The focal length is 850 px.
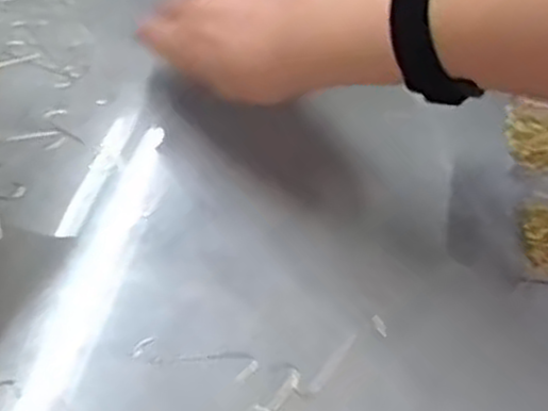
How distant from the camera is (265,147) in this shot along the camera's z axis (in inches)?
21.23

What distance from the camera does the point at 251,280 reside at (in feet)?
1.603

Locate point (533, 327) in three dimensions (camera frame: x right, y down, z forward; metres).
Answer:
(0.142, 0.066, 0.469)

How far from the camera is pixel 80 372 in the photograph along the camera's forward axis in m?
0.452

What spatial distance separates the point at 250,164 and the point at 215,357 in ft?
0.422

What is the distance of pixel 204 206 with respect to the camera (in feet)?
1.687

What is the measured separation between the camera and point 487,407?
444 mm

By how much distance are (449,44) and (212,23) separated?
14.9 cm

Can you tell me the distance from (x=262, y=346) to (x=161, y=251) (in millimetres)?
84

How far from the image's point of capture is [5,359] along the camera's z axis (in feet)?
1.498

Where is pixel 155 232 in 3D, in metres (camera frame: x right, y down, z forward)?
(-0.070, 0.016, 0.505)

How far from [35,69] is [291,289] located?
249mm

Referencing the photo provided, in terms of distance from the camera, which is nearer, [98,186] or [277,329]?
[277,329]

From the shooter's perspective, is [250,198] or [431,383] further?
[250,198]

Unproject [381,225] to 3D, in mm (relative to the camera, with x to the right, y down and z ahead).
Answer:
(65, 12, 516)

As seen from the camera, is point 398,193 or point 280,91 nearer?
point 280,91

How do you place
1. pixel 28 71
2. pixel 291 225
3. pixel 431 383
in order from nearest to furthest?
pixel 431 383 → pixel 291 225 → pixel 28 71

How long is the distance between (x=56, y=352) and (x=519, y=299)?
0.832ft

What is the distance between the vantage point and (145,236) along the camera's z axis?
19.81 inches

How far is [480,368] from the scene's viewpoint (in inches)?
17.97

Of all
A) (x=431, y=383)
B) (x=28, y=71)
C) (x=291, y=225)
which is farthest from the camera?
(x=28, y=71)

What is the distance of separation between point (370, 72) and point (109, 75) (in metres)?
0.225

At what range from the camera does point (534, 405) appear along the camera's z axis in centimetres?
44.8
